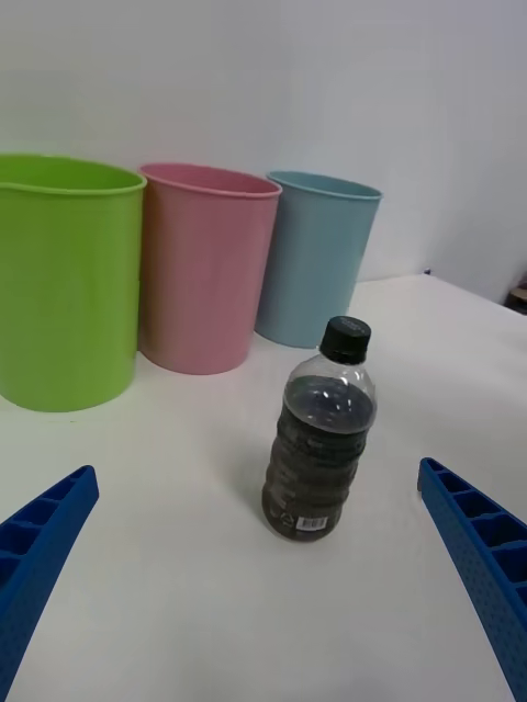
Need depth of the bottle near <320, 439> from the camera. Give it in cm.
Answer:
29.6
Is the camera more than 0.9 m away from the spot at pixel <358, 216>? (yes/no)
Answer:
no
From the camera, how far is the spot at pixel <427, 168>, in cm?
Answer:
86.8
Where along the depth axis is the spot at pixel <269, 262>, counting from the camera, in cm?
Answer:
59.4
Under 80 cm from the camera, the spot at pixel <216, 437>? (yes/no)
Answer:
yes
